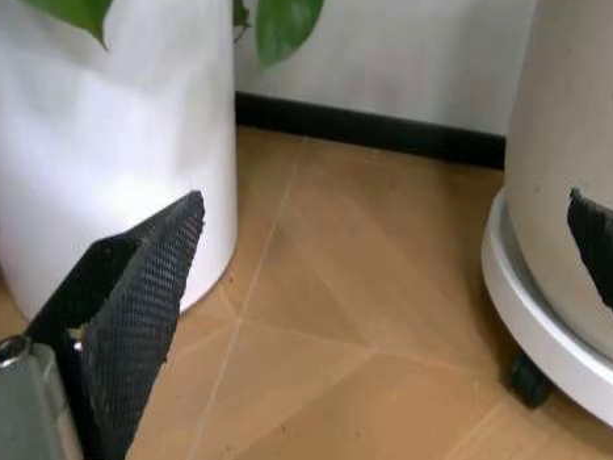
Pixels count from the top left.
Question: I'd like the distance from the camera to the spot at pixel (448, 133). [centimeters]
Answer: approx. 91.6 cm

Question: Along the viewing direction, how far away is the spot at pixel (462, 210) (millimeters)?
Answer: approx. 828 mm

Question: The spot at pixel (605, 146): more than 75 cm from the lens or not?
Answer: no

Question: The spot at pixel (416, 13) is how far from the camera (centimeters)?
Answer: approx. 83.4 cm

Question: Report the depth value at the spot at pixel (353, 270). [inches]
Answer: approx. 28.4 in

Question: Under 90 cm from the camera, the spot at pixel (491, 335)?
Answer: yes

